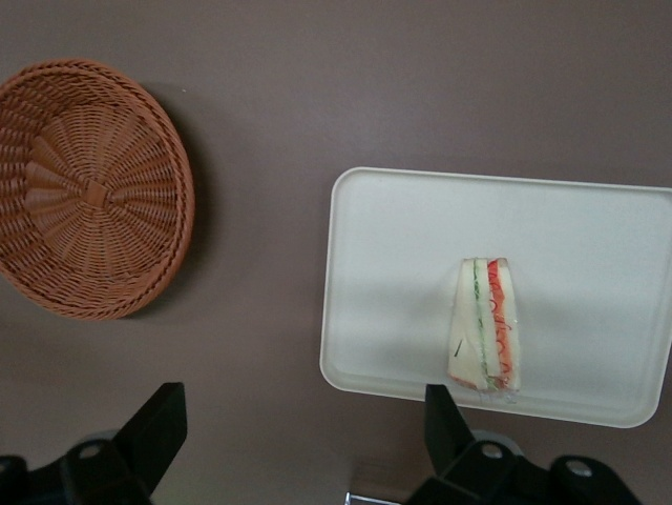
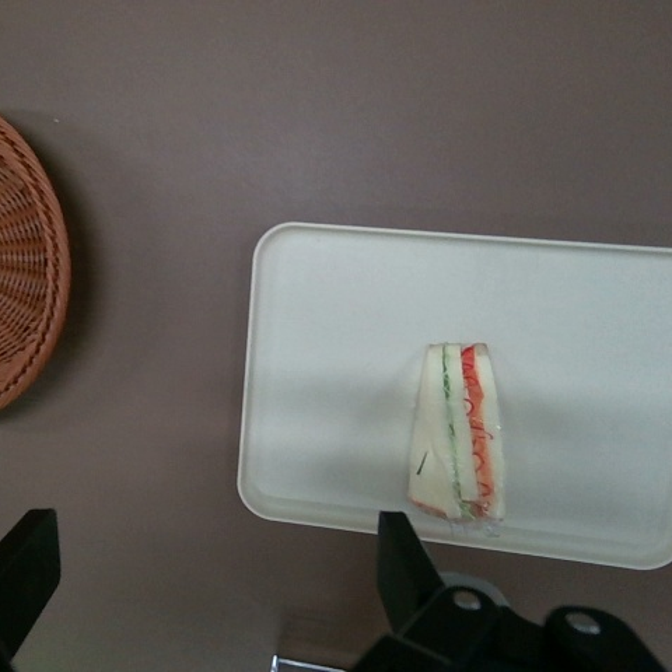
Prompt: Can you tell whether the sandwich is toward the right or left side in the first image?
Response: Right

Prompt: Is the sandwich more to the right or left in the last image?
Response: Right

